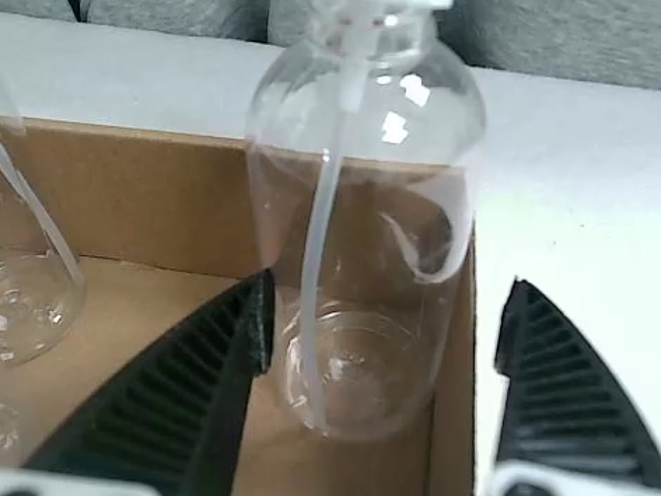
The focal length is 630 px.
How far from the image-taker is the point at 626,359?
193 millimetres

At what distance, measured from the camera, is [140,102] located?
0.964 feet

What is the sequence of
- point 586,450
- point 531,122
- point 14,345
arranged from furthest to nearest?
point 531,122
point 14,345
point 586,450

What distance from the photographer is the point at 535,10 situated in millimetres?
284

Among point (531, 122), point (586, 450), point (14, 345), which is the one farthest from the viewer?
point (531, 122)

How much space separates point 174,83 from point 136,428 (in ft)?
0.798

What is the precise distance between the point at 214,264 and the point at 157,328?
0.091 ft

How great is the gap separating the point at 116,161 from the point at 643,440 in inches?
5.93

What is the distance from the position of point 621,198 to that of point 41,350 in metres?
0.212

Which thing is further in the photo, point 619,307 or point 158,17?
point 158,17

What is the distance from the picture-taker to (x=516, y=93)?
29.8 cm

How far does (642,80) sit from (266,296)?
24.5 centimetres

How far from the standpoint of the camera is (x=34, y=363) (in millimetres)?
190

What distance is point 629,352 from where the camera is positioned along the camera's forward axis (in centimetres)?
19.4

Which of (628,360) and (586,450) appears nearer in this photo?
(586,450)

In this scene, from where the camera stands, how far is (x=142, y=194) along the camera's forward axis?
7.56 inches

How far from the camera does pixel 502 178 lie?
0.832ft

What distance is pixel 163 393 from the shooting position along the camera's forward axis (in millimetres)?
99

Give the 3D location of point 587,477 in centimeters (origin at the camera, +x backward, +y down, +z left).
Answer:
(-8.1, 2.8, -3.2)

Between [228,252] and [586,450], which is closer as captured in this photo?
[586,450]

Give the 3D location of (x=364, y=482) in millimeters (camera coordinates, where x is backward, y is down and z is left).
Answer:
(-171, 62, -9)

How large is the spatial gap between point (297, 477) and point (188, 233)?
8.1cm

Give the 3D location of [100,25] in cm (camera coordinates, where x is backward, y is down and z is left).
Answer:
(-34.5, -12.4, 12.8)
